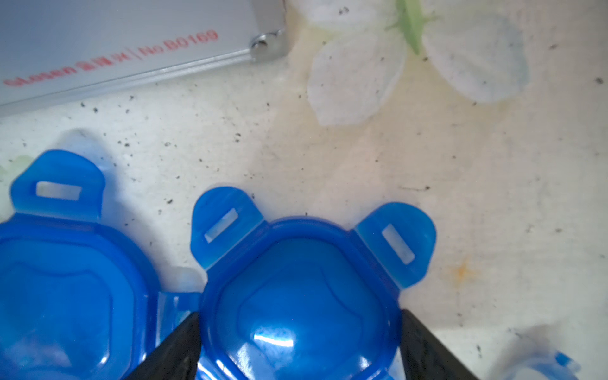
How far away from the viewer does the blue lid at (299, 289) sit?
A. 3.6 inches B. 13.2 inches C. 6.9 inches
A. 3.6 inches
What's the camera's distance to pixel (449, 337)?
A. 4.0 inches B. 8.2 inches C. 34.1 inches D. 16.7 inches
A. 4.0 inches
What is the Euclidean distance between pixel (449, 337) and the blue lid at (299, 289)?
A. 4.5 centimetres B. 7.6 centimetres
B. 7.6 centimetres
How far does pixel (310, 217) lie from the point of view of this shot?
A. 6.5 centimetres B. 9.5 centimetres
B. 9.5 centimetres
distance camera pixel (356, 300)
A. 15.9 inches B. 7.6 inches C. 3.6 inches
C. 3.6 inches
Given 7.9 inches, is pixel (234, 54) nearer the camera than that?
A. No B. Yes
B. Yes
